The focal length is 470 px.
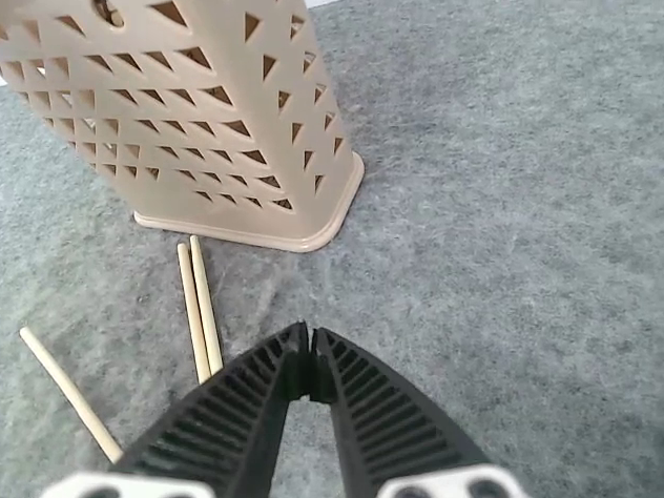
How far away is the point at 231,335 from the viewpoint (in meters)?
0.22

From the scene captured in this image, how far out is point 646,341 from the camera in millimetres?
172

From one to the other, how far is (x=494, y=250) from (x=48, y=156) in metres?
0.33

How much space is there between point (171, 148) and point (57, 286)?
0.12 m

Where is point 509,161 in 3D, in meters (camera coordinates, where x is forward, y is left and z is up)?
(0.237, -0.089, 0.044)

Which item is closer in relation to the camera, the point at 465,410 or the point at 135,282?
the point at 465,410

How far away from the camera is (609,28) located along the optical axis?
0.27 metres

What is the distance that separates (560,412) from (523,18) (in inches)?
9.76

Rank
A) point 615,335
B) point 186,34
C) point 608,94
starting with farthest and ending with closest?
point 608,94
point 615,335
point 186,34

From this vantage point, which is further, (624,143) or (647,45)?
(647,45)

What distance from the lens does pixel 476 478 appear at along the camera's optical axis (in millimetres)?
74

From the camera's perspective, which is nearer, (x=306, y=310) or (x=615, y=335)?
(x=615, y=335)

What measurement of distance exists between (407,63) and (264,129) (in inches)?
6.41

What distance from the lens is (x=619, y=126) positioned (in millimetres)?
230

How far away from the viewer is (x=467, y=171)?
241mm

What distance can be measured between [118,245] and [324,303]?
0.14 meters

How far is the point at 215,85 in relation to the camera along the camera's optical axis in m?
0.17

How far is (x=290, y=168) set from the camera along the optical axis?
204 millimetres

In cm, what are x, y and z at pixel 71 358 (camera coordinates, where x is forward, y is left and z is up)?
(24.3, 13.1, -5.6)

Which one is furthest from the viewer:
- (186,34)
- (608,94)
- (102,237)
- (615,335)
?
(102,237)

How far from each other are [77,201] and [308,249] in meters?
0.18

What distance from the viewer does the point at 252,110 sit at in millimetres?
176

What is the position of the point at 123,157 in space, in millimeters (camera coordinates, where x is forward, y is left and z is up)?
(234, 102, 45)
